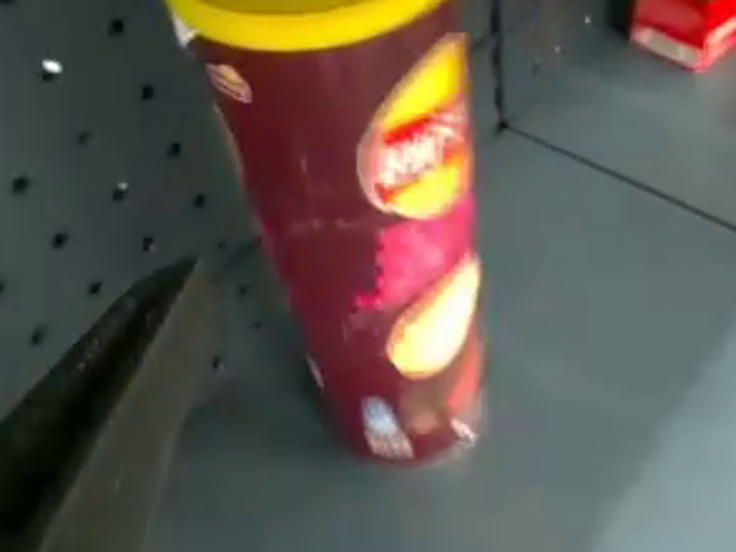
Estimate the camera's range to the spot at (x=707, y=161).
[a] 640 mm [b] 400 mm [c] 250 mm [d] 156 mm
b
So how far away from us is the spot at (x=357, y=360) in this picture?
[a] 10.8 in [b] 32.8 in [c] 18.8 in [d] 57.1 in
a
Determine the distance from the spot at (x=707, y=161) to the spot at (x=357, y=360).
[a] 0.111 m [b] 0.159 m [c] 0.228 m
c
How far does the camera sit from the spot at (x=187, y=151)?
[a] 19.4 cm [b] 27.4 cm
b
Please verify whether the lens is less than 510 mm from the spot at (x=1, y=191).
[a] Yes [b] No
a
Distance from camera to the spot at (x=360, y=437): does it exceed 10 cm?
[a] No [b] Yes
b
